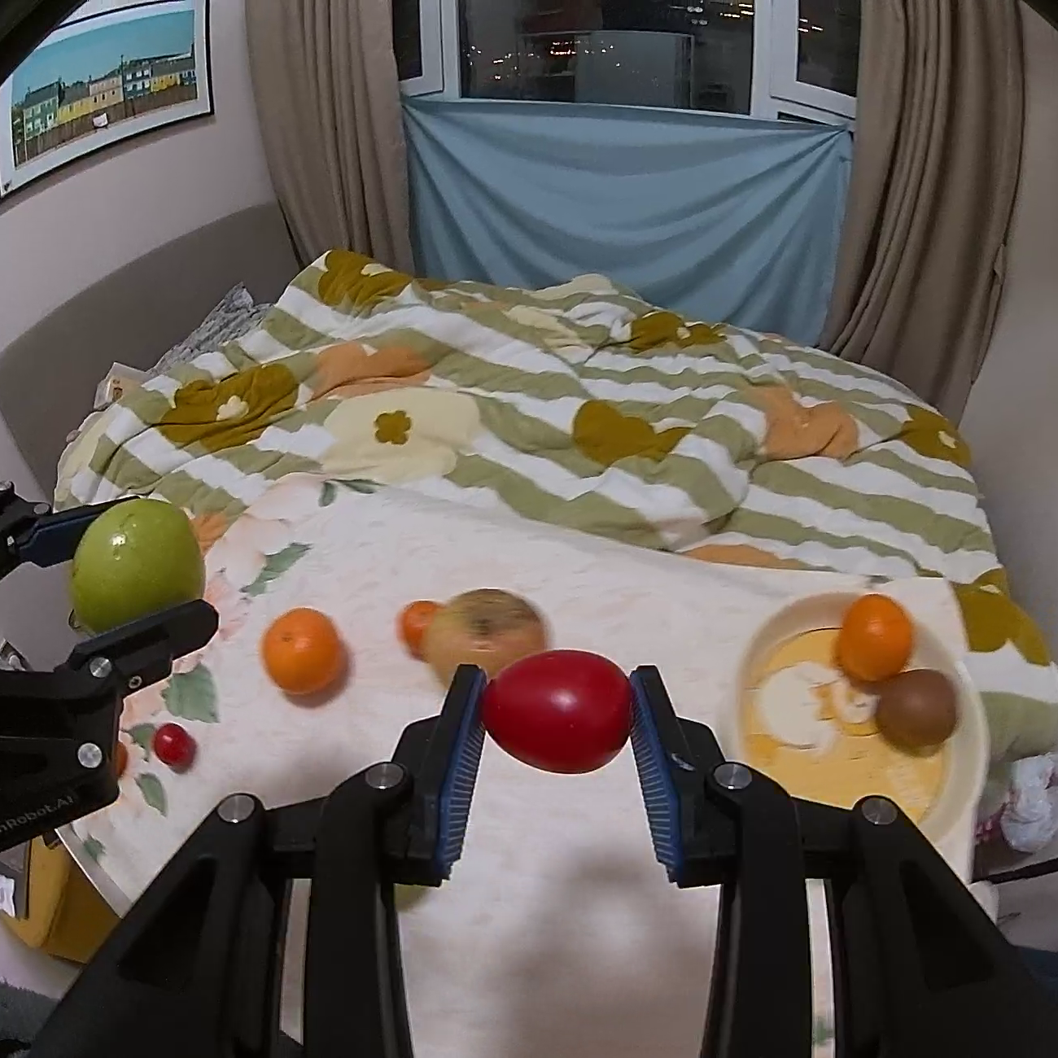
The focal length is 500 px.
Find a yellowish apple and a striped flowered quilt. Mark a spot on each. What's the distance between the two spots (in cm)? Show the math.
Yellowish apple: at (484, 631), depth ≈ 26.8 cm
Striped flowered quilt: at (553, 408), depth ≈ 79.0 cm
Gap across the image ≈ 28.5 cm
Depth gap = 79.0 − 26.8 = 52.2 cm
Total distance = √(gap across the image² + depth gap²) = √(28.5² + 52.2²) = 59.5 cm
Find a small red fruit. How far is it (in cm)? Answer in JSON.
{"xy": [172, 743], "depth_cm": 24.9}
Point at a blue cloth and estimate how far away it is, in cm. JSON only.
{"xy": [627, 196], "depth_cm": 115.4}
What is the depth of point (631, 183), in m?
1.119
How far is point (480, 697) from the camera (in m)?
0.109
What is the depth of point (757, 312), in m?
1.289
